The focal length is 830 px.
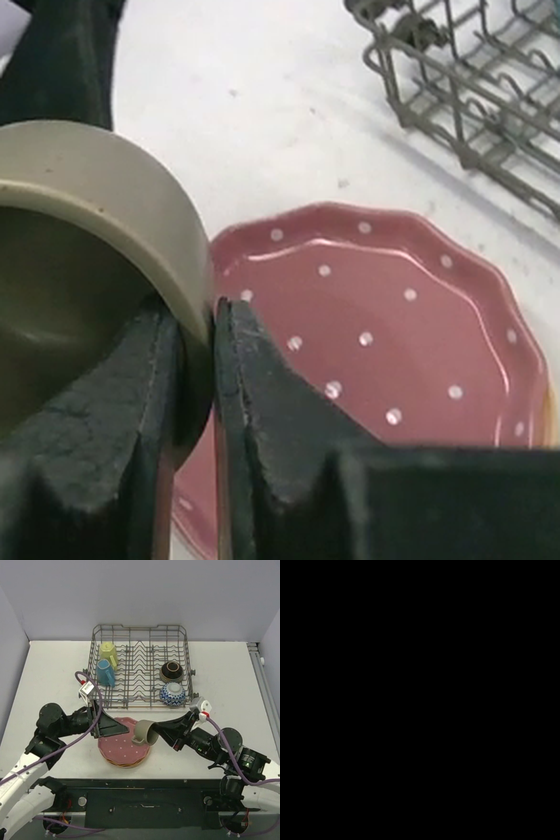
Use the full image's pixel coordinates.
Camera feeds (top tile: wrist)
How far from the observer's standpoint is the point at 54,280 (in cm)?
17.5

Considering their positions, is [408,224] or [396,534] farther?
[408,224]

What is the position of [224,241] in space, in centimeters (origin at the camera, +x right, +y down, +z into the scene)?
(-3.1, -2.1, 44.6)

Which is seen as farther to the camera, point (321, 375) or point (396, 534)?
point (321, 375)

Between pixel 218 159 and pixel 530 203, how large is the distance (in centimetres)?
21.6

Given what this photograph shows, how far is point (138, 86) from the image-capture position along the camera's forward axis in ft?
2.184

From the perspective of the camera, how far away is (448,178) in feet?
1.740

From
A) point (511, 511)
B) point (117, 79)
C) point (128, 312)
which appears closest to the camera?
point (511, 511)

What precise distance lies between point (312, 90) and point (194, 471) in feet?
1.045

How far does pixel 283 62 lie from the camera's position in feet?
2.085

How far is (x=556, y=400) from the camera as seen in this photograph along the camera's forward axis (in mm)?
431

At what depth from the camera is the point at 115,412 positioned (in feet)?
0.304

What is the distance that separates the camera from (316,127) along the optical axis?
0.586m

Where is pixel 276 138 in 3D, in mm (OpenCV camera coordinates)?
(-4, -101, 589)

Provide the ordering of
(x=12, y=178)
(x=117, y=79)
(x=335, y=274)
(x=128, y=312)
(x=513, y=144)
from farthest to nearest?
1. (x=117, y=79)
2. (x=513, y=144)
3. (x=335, y=274)
4. (x=128, y=312)
5. (x=12, y=178)

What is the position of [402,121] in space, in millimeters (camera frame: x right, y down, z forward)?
(81, -108, 562)

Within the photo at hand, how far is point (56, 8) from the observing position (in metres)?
0.253

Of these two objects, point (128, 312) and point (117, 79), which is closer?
point (128, 312)

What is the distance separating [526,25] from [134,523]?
581 mm

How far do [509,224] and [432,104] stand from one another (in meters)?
0.113

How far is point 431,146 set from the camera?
1.803ft

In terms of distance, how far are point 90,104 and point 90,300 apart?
8.1 centimetres

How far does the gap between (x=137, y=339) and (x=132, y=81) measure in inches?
23.17
